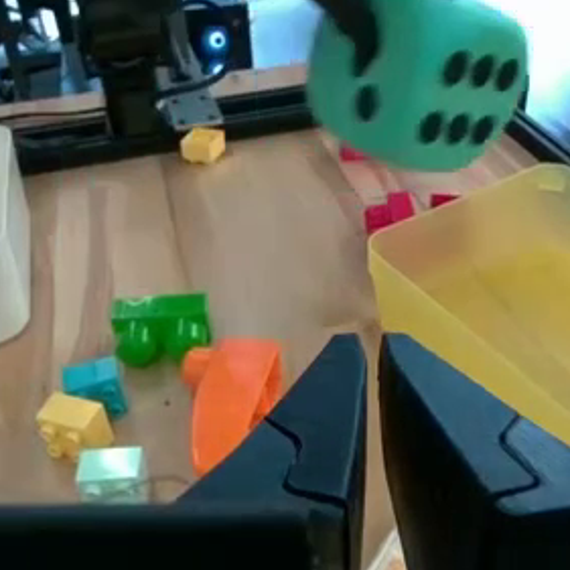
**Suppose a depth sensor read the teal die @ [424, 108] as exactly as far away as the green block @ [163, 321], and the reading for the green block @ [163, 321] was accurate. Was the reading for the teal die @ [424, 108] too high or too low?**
too high

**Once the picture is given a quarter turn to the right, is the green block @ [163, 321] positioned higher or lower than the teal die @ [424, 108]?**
higher

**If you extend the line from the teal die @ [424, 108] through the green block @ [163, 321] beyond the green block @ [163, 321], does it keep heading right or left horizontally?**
left

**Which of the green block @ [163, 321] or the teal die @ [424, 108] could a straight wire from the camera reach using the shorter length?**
the teal die

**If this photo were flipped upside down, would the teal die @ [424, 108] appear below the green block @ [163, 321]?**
yes

